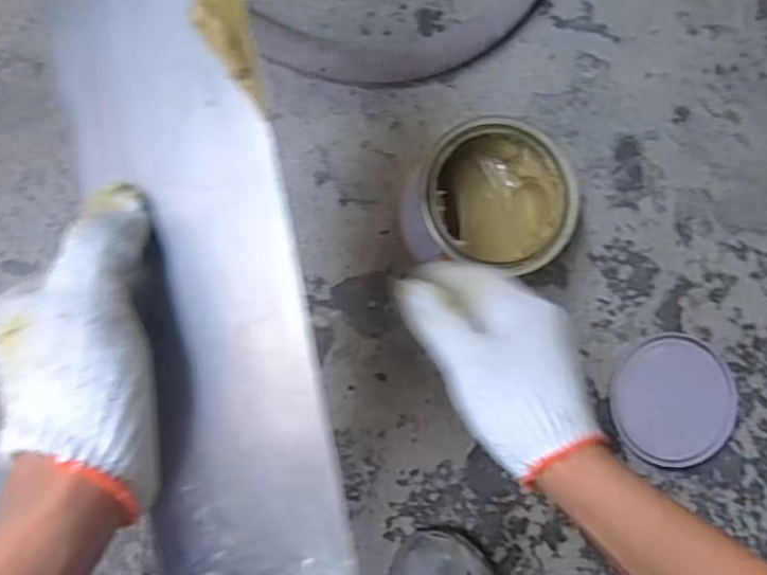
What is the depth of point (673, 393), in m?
0.61
